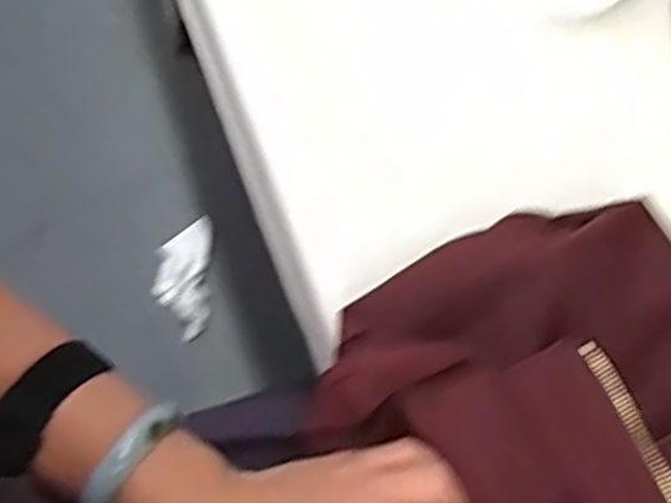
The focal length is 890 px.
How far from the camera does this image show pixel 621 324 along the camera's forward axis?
0.415m

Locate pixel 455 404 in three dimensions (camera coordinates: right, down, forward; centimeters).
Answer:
(5.3, 6.7, 38.9)

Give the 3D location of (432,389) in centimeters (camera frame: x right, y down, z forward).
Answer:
(4.3, 6.1, 39.5)

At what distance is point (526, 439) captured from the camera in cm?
37.8

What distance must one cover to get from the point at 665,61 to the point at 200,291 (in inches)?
31.15

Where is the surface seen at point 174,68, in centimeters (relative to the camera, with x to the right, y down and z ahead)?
(-26.3, -30.0, 144.8)

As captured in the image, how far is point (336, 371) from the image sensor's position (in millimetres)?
408

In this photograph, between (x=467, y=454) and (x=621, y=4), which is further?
(x=621, y=4)

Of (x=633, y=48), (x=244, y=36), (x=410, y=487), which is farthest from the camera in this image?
(x=244, y=36)

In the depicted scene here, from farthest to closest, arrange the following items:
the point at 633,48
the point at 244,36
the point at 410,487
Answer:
the point at 244,36 → the point at 633,48 → the point at 410,487

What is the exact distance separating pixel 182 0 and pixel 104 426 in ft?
1.039

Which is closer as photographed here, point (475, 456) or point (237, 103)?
point (475, 456)

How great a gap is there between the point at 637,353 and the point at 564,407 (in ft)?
0.194

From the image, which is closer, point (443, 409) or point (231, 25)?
point (443, 409)

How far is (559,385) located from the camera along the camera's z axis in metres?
0.378

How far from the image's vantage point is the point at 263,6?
1.833ft

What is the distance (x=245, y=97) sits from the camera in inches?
22.29

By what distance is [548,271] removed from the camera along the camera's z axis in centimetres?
41.5

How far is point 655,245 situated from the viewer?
1.417 ft

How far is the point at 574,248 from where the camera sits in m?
0.421

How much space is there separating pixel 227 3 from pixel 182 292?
0.656 meters

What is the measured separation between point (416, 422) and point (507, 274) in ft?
0.271

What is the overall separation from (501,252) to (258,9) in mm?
242
